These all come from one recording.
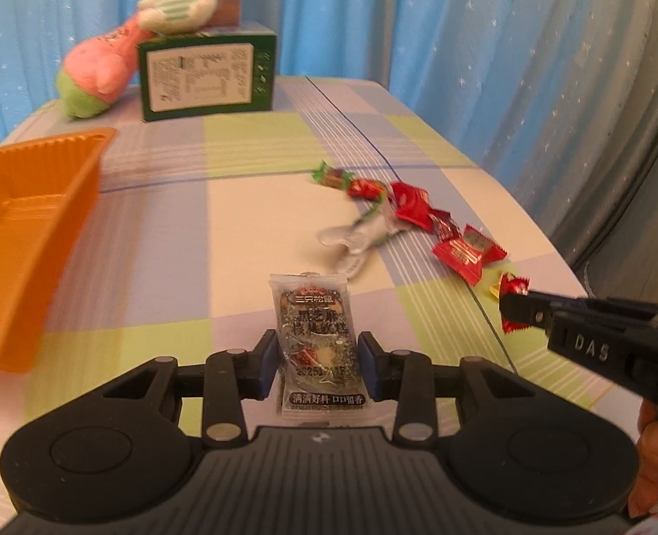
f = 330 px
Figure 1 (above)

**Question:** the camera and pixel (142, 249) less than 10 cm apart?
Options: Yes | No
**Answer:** No

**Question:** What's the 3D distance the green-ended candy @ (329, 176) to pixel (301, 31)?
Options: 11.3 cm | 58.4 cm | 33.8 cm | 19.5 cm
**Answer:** 58.4 cm

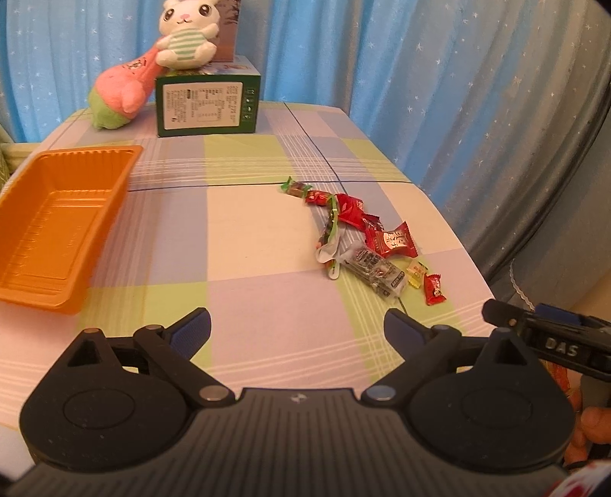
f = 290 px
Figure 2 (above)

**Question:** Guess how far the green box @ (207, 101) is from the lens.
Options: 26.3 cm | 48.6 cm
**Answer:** 48.6 cm

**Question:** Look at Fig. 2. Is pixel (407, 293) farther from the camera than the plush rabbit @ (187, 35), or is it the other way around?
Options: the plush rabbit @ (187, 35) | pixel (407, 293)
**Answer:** the plush rabbit @ (187, 35)

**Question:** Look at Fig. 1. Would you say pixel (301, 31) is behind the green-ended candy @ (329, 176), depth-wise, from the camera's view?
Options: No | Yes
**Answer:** Yes

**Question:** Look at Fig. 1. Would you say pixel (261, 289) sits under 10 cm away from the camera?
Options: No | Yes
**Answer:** No

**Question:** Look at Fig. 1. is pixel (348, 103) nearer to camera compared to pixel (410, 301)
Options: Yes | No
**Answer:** No

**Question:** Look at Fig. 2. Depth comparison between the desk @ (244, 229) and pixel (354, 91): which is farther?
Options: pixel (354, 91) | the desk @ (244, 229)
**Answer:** pixel (354, 91)

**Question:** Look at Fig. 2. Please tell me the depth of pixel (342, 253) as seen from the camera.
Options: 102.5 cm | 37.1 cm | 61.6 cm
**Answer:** 37.1 cm

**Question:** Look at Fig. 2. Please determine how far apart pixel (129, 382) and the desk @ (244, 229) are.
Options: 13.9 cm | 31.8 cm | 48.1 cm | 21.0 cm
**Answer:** 31.8 cm

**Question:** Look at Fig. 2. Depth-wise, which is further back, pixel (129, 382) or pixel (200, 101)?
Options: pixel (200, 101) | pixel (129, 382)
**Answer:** pixel (200, 101)

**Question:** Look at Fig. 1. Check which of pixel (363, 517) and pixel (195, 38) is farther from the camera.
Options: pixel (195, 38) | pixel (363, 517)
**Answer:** pixel (195, 38)

